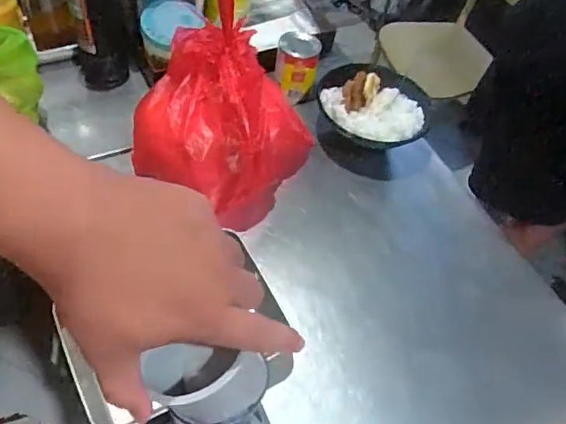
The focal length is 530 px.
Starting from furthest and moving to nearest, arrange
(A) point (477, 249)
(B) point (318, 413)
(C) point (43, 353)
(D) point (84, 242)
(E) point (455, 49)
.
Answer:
1. (E) point (455, 49)
2. (C) point (43, 353)
3. (A) point (477, 249)
4. (B) point (318, 413)
5. (D) point (84, 242)

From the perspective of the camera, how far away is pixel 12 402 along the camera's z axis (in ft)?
4.316

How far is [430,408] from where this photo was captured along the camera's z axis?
0.678 meters

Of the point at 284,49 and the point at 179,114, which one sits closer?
the point at 179,114

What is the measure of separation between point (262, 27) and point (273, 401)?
0.711 meters

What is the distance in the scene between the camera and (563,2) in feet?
4.197

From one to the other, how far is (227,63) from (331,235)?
0.300 meters

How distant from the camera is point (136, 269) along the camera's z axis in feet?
0.993

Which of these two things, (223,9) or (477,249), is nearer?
(223,9)

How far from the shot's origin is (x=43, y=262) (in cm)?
29.2

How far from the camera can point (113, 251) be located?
0.299m

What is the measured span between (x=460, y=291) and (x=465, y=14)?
1.335 metres

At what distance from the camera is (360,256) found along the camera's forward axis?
79.6 centimetres

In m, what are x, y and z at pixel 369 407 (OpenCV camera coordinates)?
(0.110, 0.248, 0.673)

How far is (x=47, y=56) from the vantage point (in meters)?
0.911

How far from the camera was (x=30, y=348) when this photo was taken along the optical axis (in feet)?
4.396

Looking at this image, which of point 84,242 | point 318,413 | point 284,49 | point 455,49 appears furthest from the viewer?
point 455,49

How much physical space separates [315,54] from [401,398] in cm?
56.9

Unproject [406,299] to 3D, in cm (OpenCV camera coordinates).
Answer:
(17.6, 12.5, 75.6)

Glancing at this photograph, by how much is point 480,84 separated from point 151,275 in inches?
55.30

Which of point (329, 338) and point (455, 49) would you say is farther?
point (455, 49)

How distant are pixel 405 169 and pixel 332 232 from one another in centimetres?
17.3

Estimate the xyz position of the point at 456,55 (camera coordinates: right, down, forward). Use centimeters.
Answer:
(48.7, -44.0, 148.9)
